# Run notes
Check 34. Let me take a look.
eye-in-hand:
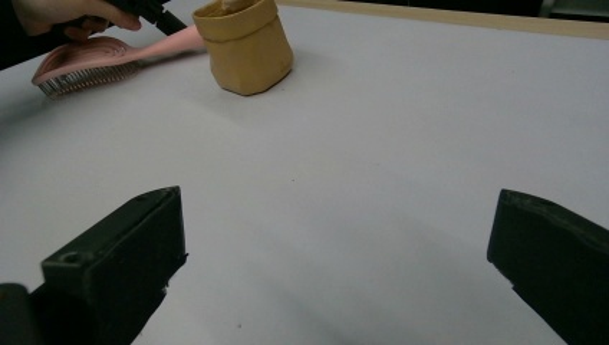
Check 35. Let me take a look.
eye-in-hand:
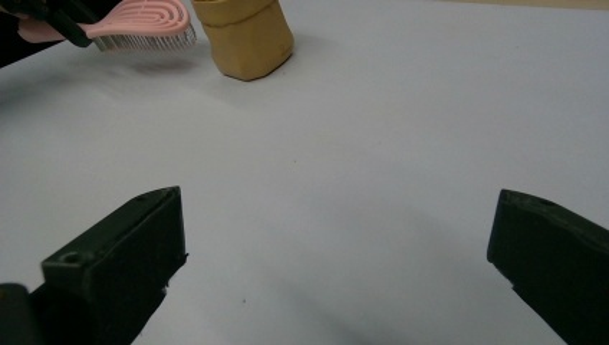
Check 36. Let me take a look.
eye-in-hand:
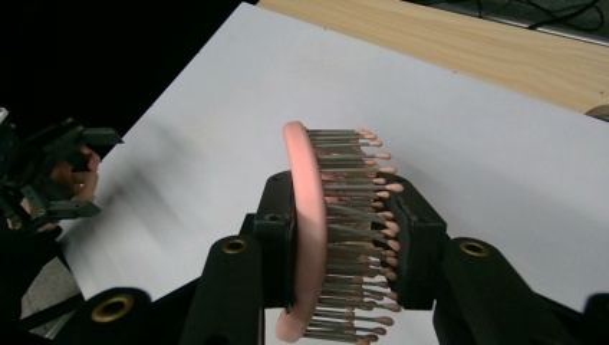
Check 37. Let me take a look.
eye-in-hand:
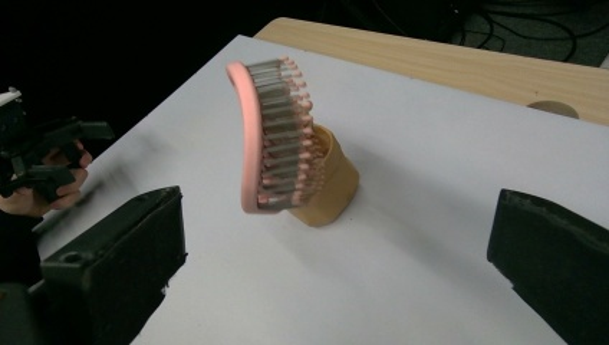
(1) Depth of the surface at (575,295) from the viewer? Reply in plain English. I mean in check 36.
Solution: The distance from the camera to the surface at (575,295) comes out to 0.236 m.
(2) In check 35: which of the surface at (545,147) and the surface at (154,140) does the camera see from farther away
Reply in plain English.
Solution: Between the surface at (545,147) and the surface at (154,140), the more distant from the lens is the surface at (154,140).
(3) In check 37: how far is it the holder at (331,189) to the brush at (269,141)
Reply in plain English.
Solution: The estimated distance from the brush at (269,141) to the holder at (331,189) is 0.151 m.
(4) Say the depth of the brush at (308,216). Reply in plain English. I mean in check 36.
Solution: Looking through the camera, the brush at (308,216) is about 0.080 m away.
